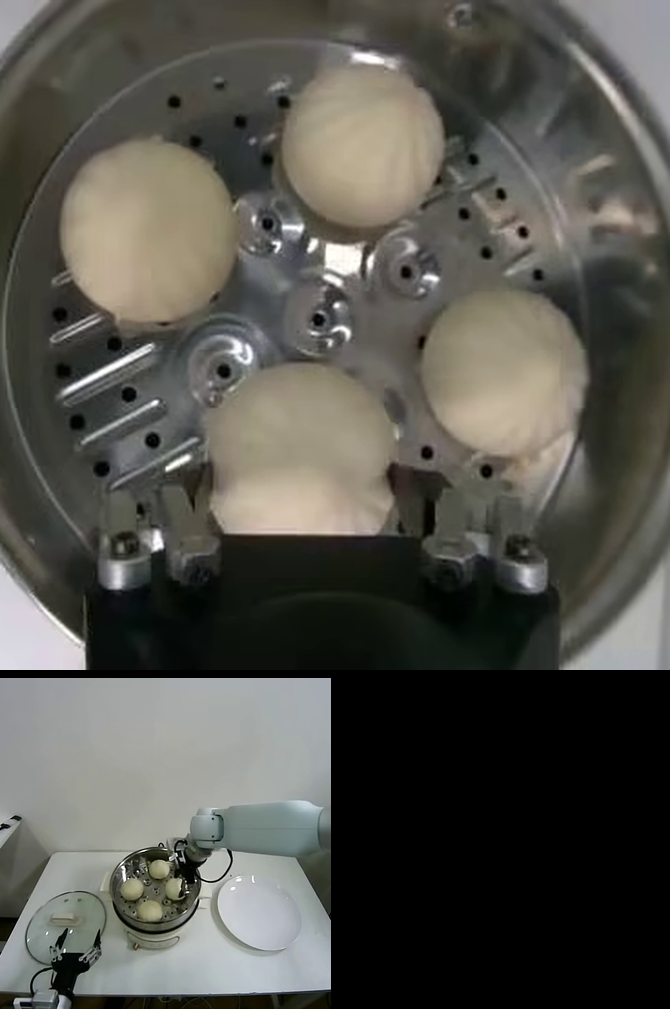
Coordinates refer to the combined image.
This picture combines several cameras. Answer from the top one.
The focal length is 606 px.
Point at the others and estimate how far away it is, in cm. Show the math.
Pixel: (150, 230)
Endpoints: (114, 146), (182, 317)
Size in the image = sqrt((182 - 114)**2 + (317 - 146)**2) = 184 px
Actual size ~ 7.2 cm
Distance = focal length * actual size / size in the image = 606 * 7.2 / 184 = 23.7 cm
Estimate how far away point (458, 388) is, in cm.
26.6
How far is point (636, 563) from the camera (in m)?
0.216
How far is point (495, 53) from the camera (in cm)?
26.9
